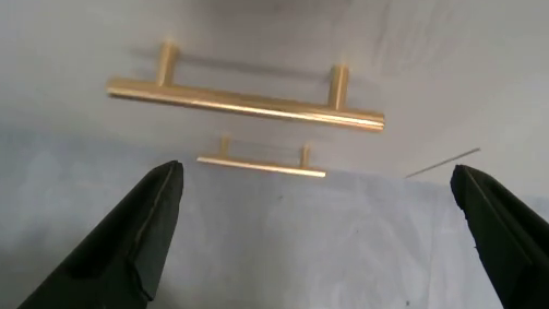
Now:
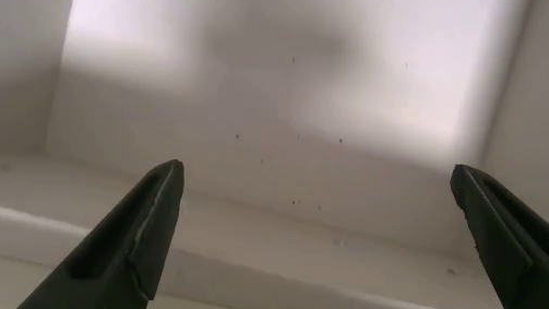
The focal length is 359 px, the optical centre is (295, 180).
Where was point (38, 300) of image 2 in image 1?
on the gripper
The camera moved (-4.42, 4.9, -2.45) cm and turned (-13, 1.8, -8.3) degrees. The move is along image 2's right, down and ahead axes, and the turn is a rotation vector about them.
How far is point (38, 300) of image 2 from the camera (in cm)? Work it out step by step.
In image 1: it moves with the camera, so can't triangulate
Depth by eye: about 7.0 cm
